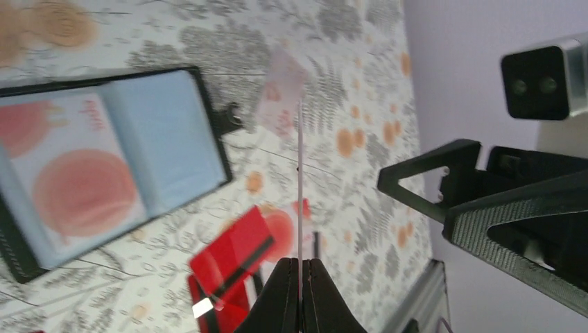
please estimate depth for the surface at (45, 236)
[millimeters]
It's about 170 mm away.
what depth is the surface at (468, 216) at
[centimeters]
Approximately 12.5 cm.
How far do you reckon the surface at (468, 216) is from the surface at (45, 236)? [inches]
Roughly 8.7 in.
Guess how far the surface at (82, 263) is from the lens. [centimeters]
About 18.9 cm.
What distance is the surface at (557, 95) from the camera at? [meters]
The depth is 0.159 m.
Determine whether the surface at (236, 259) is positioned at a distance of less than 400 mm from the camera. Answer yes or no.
Yes.
